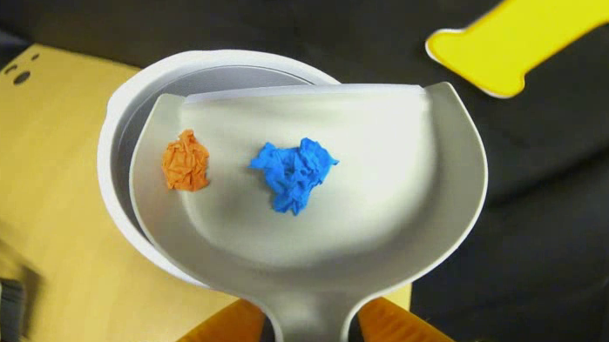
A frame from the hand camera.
How far back from the lens is point <91, 179>?

It's roughly 297 mm from the lens.

What distance separates point <91, 179> from point <176, 252>?

About 287 mm.

hey which is further back, point <176, 252> or point <477, 115>

The farther one is point <477, 115>.

I'm trying to figure out if point <254, 316> or point <497, 94> is closer to the camera. Which?

Point <254, 316> sits closer.

Work out how far point <290, 234> is from the camera's viewpoint.

Close to 159 mm.

Looking at this photo, what's the depth of point <172, 243>?

129 mm, roughly.

What is the direct line distance between point <290, 234> and point <497, 94>?

It comes to 275 mm.

